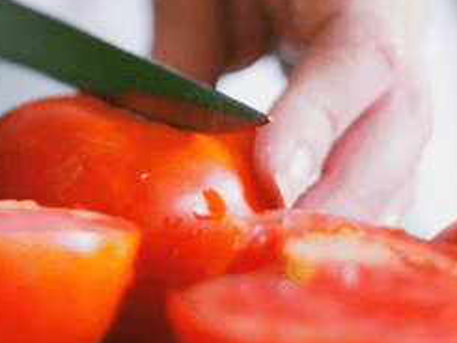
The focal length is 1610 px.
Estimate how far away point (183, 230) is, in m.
0.34
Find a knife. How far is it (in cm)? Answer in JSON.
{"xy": [25, 40], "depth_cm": 39.8}
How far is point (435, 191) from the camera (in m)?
0.57
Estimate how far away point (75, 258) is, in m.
0.29
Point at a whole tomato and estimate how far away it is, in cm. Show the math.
Pixel: (127, 189)
Edge pixels: (0, 118), (232, 256)
Apparent size = sqrt((232 - 0)**2 + (256 - 118)**2) = 270 px
Actual size ~ 5.8 cm
Distance from the camera = focal length * actual size / apparent size = 1610 * 5.8 / 270 = 34.6 cm
